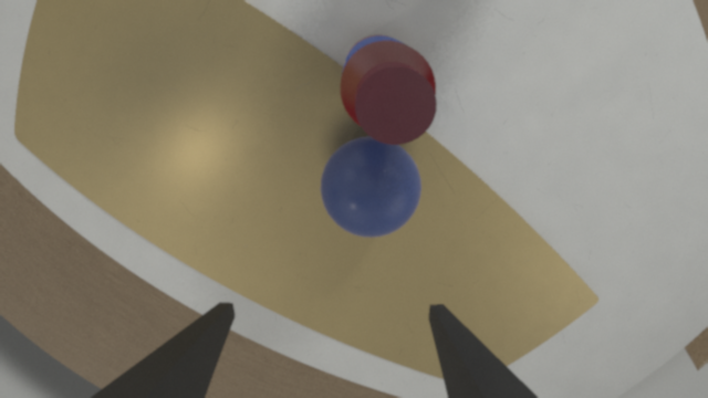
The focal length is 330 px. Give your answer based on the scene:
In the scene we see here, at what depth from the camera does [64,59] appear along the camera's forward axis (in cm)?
17.8

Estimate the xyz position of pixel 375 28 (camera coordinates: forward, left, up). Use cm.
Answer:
(18.6, -1.4, 10.7)

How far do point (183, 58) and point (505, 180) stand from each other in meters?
0.258

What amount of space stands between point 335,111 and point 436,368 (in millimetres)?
356

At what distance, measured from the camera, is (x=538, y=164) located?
9.20 inches

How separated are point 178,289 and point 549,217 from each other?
381 mm

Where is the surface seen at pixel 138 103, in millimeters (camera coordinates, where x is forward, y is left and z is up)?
(205, 164, 73)

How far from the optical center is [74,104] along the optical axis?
20.0 centimetres

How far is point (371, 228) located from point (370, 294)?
0.462 ft

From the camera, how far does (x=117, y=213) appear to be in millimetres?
258

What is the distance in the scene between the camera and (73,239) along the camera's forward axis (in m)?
1.384

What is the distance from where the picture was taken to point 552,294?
1.032 ft

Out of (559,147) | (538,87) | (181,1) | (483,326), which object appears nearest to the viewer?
(181,1)

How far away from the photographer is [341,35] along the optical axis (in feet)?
0.618

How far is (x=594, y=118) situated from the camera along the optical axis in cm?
21.1

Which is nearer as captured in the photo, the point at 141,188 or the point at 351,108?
the point at 351,108

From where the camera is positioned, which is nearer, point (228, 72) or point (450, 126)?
point (228, 72)
